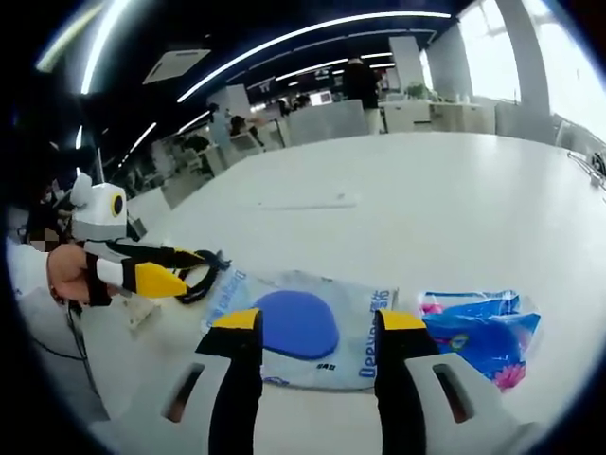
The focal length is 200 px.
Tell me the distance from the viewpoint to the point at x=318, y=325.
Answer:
17.5 centimetres
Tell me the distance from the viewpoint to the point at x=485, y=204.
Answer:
25.9 centimetres
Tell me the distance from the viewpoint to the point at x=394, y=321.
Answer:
8.6 centimetres
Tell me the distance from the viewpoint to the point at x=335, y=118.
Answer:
102.5 centimetres
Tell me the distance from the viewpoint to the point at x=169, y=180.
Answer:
412.9 centimetres
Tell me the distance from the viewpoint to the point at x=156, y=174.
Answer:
382.9 centimetres
